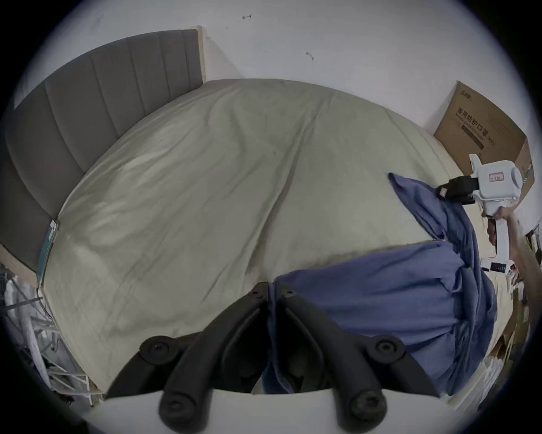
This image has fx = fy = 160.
The camera's distance to point (333, 114) comes out to 37.6 cm.
Checking point (312, 150) against point (218, 82), the farther from the camera turns out to be point (218, 82).
Behind point (279, 225), at a greater camera distance, sits point (388, 182), by 5.7 cm.
The depth of point (247, 151) is 24.3 cm.
distance from point (279, 225) to point (218, 82) is roughly 89.1 cm
